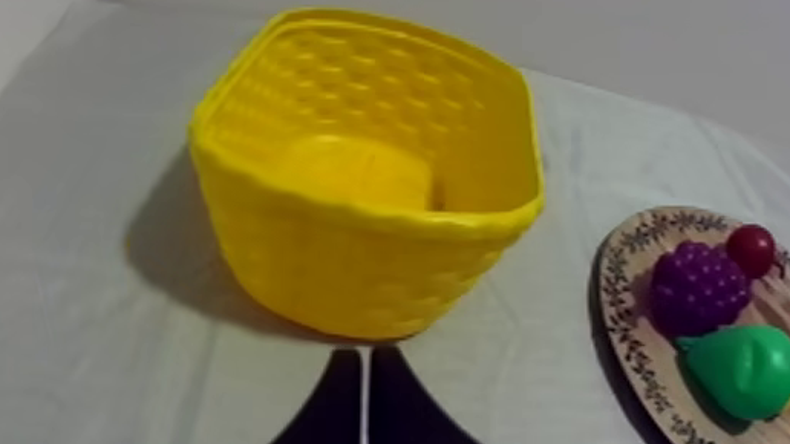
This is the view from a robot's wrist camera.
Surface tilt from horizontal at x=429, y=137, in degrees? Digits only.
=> 73
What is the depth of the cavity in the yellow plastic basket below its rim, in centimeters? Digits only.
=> 11.3
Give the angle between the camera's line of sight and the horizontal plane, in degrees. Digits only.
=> 41
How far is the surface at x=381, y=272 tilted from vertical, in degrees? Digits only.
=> 8
